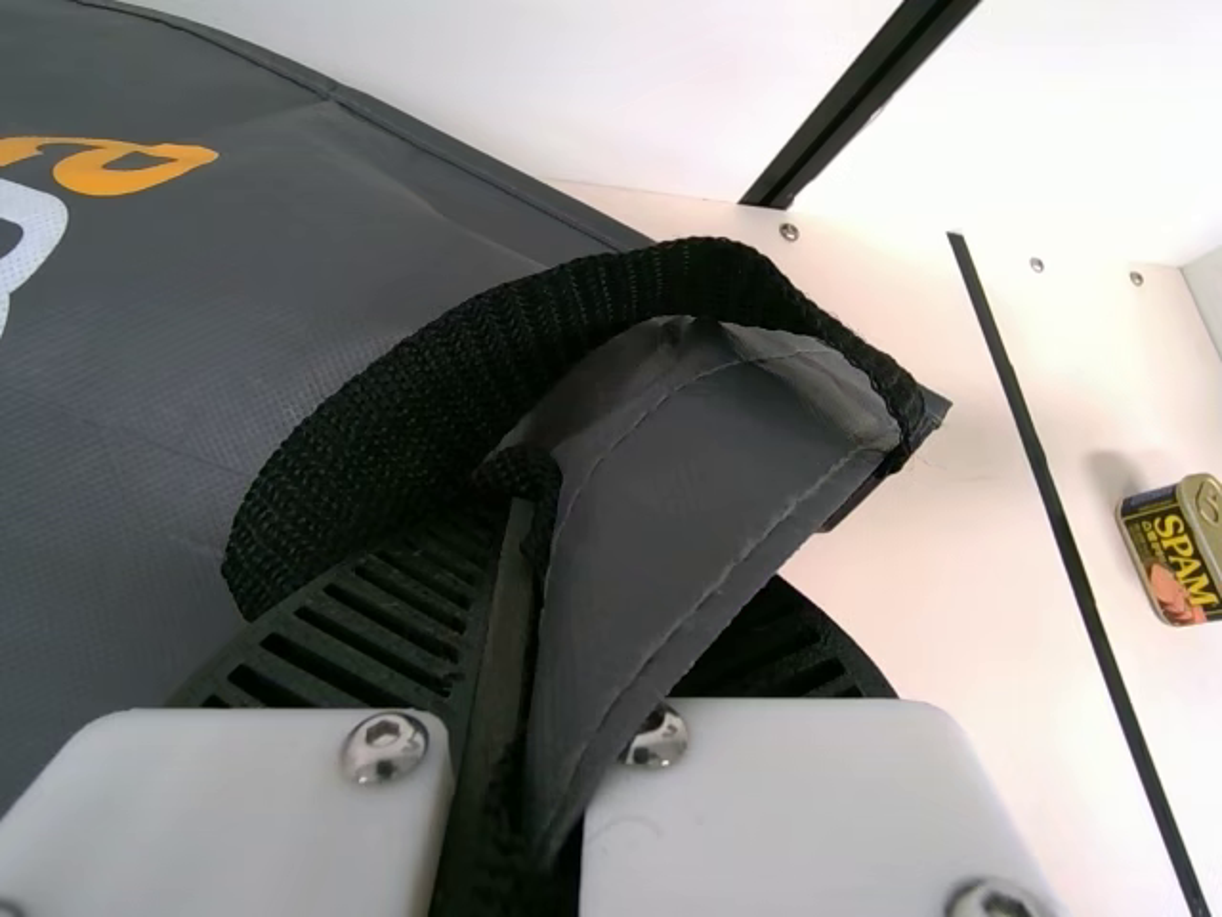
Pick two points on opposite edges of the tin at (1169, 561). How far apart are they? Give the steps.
Actual span: about 9.2 cm
Opposite edges: (1169, 486), (1169, 623)
Span in the image = 623 - 486 = 137 px
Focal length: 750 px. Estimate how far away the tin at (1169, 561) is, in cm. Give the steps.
Distance = focal length * actual span / span in the image = 750 * 9.2 / 137 = 50.4 cm
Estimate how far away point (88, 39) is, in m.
0.32
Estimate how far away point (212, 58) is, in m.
0.34
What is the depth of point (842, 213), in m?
0.51
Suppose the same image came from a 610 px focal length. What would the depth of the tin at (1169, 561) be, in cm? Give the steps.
Distance = focal length * actual span / span in the image = 610 * 9.2 / 137 = 41.0 cm
